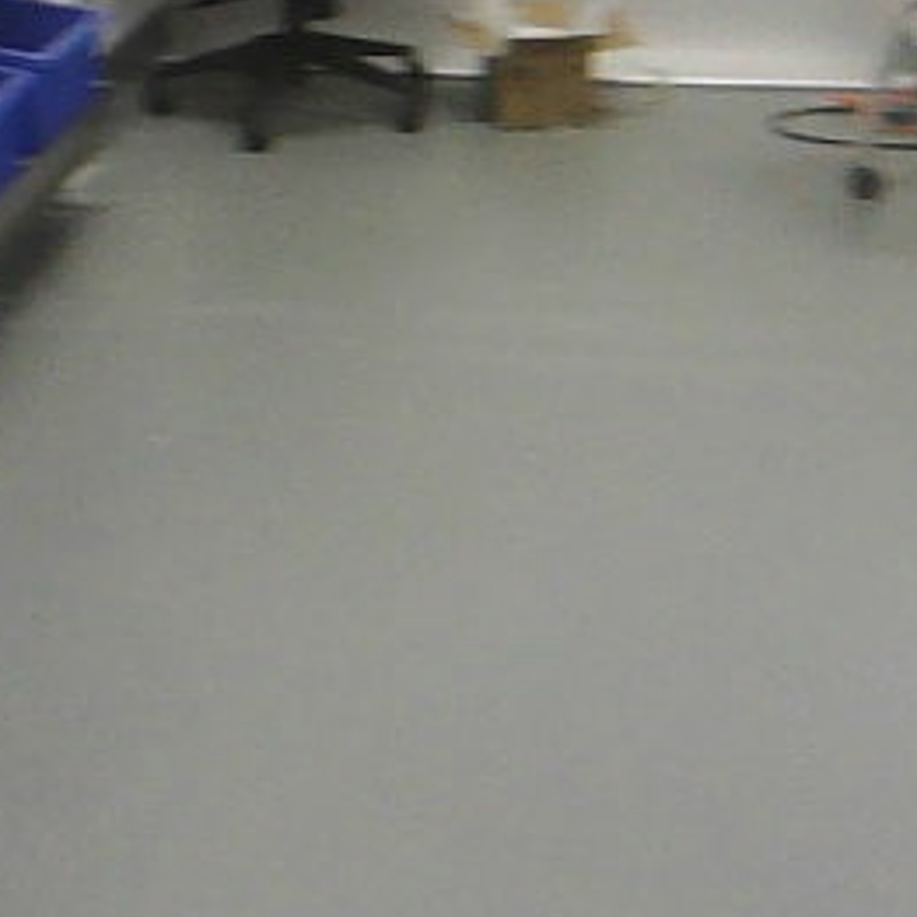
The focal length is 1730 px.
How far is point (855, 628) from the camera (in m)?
1.803
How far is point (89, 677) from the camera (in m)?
1.764
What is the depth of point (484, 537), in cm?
204.7
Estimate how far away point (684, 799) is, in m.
1.552
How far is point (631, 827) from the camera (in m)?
1.521
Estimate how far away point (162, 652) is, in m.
1.821
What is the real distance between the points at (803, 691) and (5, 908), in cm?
78.3
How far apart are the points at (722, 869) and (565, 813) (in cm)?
14.7
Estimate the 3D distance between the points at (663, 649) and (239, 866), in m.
0.520
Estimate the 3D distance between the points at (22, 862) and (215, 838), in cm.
16.6
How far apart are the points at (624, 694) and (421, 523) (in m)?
0.410
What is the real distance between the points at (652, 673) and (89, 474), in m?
0.817
